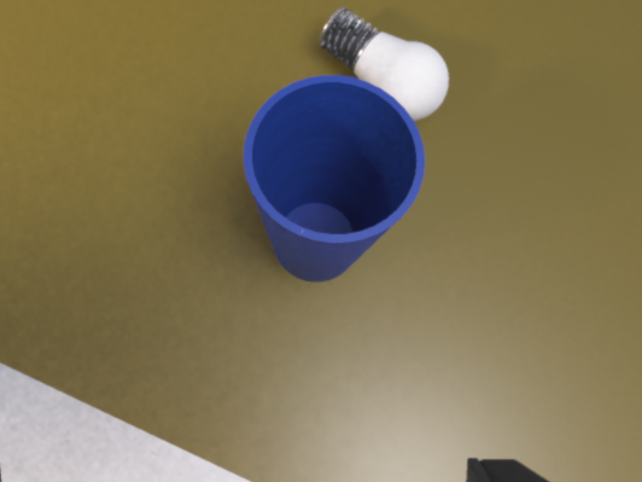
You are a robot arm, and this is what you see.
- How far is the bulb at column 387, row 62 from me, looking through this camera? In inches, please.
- The depth is 12.1 inches.
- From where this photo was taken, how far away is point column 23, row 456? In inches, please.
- 10.8 inches from the camera.
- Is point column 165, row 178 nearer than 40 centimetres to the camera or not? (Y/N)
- Y
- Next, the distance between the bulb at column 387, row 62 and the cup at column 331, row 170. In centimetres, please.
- About 7.0 centimetres, straight-line.
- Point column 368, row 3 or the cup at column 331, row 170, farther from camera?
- Point column 368, row 3 sits farther back.
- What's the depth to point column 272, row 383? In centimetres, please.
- Close to 29.3 centimetres.
